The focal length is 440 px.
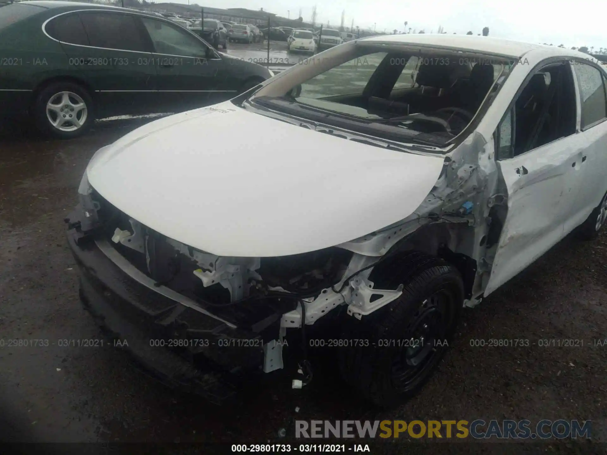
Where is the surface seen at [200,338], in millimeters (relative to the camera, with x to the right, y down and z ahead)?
(-394, 423, 1693)

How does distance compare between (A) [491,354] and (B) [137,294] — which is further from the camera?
(A) [491,354]

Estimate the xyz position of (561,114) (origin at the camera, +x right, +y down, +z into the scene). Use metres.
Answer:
(1.70, -0.75, 2.94)

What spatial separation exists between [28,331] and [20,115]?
13.0 ft

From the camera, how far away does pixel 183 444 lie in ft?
6.68

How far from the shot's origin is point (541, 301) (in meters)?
3.28

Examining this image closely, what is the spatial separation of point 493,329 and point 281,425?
1606 mm

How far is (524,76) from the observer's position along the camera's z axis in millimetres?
2500

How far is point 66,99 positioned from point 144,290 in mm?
4902

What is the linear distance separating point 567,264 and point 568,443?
79.8 inches

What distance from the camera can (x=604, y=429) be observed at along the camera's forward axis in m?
2.28

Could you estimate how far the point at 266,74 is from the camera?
7.33 meters

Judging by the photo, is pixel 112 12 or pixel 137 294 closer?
pixel 137 294

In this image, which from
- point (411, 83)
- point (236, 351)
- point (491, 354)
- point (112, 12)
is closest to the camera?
point (236, 351)

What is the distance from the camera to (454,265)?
2.47m

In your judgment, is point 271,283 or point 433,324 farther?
point 433,324

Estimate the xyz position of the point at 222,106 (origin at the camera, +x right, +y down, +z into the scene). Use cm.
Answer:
(-58, -86, 316)

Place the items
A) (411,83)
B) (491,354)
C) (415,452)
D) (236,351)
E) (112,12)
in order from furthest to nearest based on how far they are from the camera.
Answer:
(112,12), (411,83), (491,354), (415,452), (236,351)

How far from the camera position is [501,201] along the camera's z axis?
229 cm

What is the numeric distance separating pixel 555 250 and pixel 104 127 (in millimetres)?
6172

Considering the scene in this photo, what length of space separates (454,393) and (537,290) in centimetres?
145

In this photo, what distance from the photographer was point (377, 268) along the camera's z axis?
208cm

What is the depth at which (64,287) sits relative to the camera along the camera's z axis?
9.89 ft
